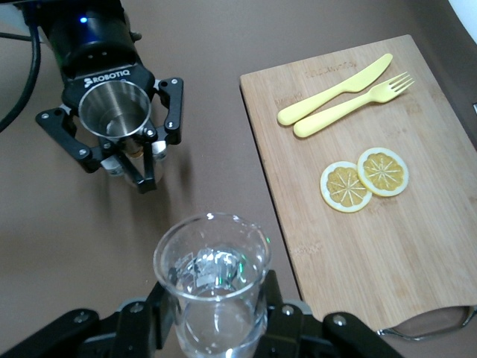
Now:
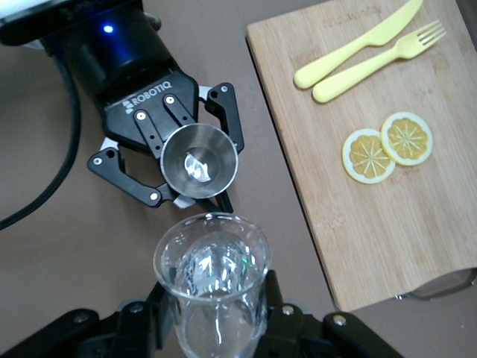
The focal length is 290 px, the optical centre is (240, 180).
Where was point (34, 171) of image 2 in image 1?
[48, 189]
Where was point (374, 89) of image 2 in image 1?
[351, 127]
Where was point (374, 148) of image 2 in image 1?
[351, 179]
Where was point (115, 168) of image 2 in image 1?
moved
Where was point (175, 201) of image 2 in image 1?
moved
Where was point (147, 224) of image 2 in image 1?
[136, 241]
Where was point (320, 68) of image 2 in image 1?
[300, 108]
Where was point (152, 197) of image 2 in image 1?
moved
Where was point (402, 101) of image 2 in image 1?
[378, 138]
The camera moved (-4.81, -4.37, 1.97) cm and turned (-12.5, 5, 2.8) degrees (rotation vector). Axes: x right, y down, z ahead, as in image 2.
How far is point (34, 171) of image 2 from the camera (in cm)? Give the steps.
In image 1: (48, 189)
Lens distortion: small
Without the rotation = (48, 189) rotated by (12.5, -5, -2.8) degrees = (5, 134)
Parallax in y = 134 - 171 = -37 px
Pixels from centre = 134 - 180 = -46 px
Depth = (focal length * move down - pixels from centre * move ahead) / parallax = (290 * (-4.37) - (-46) * 1.97) / (-37) = (-1267.3 - (-90.62)) / (-37) = -1176.68 / (-37) = 31.8 cm
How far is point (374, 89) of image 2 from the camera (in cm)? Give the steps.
In image 1: (351, 127)
Lens distortion: small
Without the rotation = (351, 127) rotated by (12.5, -5, -2.8) degrees = (325, 55)
Parallax in x = 325 - 374 = -49 px
Pixels from centre = 325 - 240 = 85 px
Depth = (focal length * move right - pixels from centre * move ahead) / parallax = (290 * (-4.81) - 85 * 1.97) / (-49) = (-1394.9 - 167.45) / (-49) = -1562.35 / (-49) = 31.9 cm
